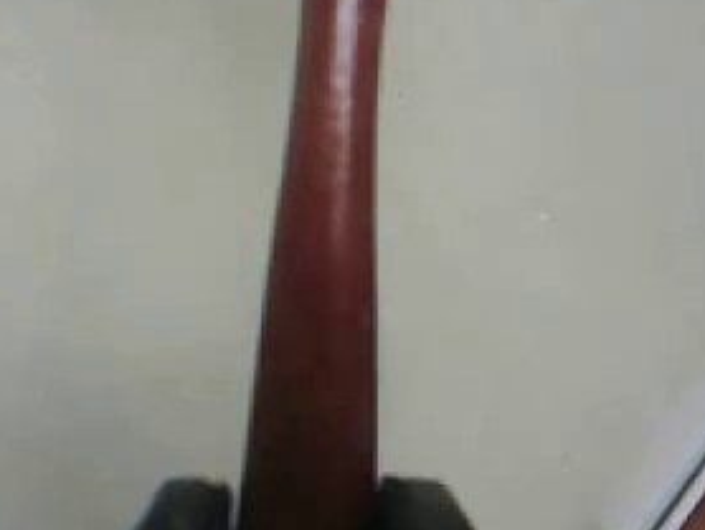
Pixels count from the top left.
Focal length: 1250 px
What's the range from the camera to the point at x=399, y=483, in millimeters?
It's roughly 116 mm from the lens.
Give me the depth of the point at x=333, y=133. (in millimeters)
Maybe 107 mm.
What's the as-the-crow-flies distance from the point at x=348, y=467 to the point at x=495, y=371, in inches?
12.3 in
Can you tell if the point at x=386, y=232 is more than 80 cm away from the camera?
no
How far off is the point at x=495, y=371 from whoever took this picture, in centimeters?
Maybe 41.6 cm.
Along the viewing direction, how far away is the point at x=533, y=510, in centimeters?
Close to 48.5 cm.
